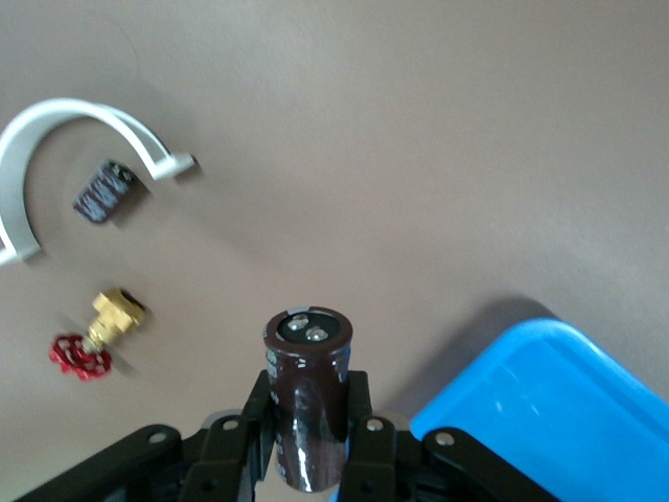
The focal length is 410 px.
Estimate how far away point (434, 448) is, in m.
0.11
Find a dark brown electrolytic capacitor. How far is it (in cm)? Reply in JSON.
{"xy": [307, 340], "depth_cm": 13.5}
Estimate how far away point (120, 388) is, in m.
0.38
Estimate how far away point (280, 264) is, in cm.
33.1
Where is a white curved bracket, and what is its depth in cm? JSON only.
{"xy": [26, 130], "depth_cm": 32.3}
